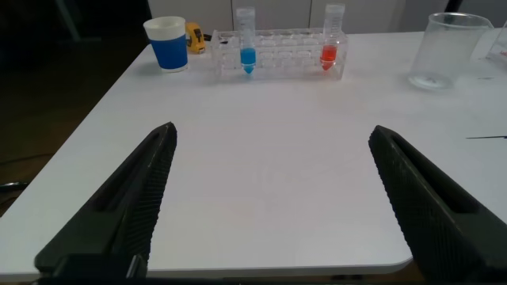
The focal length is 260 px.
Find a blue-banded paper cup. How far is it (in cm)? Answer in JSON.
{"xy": [164, 28], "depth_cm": 45.9}
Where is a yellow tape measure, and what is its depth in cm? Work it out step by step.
Pixel: (196, 46)
Edge pixels: (194, 22), (196, 52)
Size in the image = √((196 - 194)² + (52 - 22)²) = 30 px
Physical size ≈ 6.8 cm
Distance from the camera = focal length · physical size / size in the image = 260 · 6.8 / 30 = 58.9 cm
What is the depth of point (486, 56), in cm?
50.7
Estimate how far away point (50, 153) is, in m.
1.495
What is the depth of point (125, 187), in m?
0.079
